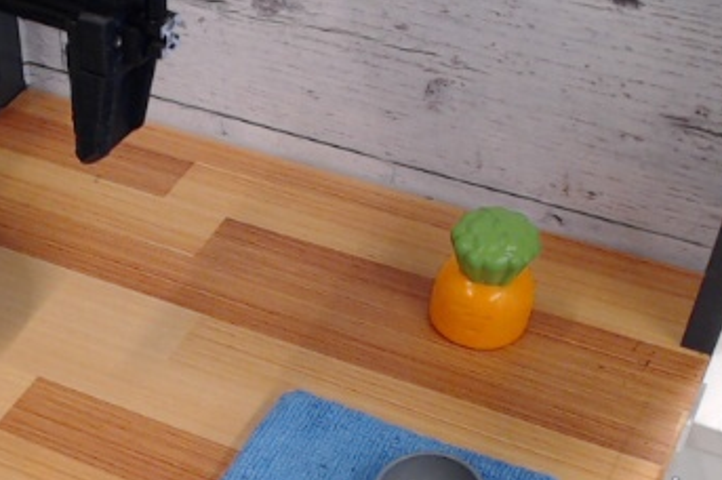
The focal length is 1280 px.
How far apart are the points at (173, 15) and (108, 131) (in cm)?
4.0
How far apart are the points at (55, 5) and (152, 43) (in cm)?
3.3
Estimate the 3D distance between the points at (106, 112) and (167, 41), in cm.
2.8
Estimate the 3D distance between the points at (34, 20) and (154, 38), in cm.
4.2
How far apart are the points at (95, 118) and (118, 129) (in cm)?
1.9
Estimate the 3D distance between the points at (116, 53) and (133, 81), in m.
0.03
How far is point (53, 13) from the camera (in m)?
0.37
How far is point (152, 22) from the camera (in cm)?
35.6
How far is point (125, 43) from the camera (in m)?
0.36
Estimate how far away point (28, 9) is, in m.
0.38
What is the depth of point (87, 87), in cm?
36.9
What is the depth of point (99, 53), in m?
0.36
